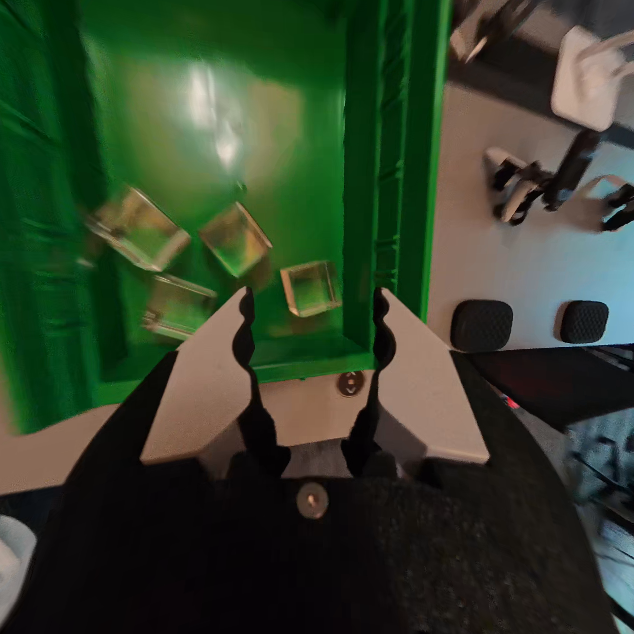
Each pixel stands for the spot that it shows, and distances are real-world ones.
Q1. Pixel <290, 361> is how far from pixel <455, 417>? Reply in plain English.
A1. Best guess: 0.151 meters.

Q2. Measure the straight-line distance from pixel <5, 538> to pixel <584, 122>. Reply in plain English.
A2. Roughly 1.319 meters.

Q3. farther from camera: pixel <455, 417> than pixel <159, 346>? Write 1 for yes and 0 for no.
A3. 0

